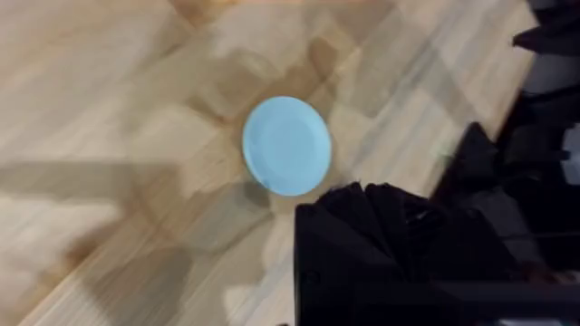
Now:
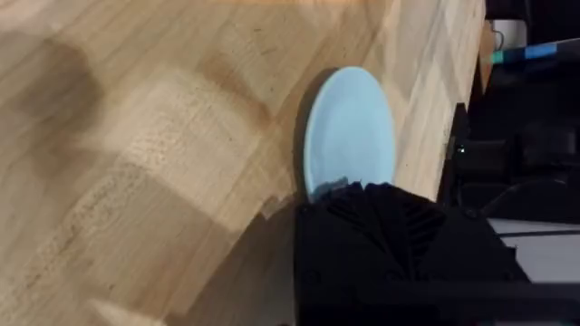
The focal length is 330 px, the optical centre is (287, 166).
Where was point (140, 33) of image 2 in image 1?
[159, 92]
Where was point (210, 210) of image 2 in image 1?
[187, 159]
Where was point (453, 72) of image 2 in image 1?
[462, 96]
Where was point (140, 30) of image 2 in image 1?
[160, 91]
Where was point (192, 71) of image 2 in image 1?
[181, 104]
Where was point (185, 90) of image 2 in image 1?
[177, 111]
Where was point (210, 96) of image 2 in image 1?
[190, 114]
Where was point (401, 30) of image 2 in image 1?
[360, 71]
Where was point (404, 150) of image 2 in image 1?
[368, 153]
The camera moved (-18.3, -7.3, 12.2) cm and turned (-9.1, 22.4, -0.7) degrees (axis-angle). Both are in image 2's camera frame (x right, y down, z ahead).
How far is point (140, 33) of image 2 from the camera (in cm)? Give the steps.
Match in image 1: (159, 92)
Lens distortion: small
Without the rotation = (159, 92) rotated by (9.1, -22.4, 0.7) degrees = (-42, -1)
Parallax in x = -42 - 140 = -182 px
Pixels from centre = -42 - 287 = -329 px
Depth = (focal length * move right - pixels from centre * move ahead) / parallax = (330 * (-18.3) - (-329) * 12.2) / (-182) = (-6039 - (-4013.8)) / (-182) = -2025.2 / (-182) = 11.1 cm
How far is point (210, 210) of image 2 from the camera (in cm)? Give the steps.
Match in image 1: (187, 159)
Lens distortion: small
Without the rotation = (187, 159) rotated by (9.1, -22.4, 0.7) degrees = (14, 95)
Parallax in x = 14 - 210 = -196 px
Pixels from centre = 14 - 287 = -273 px
Depth = (focal length * move right - pixels from centre * move ahead) / parallax = (330 * (-18.3) - (-273) * 12.2) / (-196) = (-6039 - (-3330.6)) / (-196) = -2708.4 / (-196) = 13.8 cm
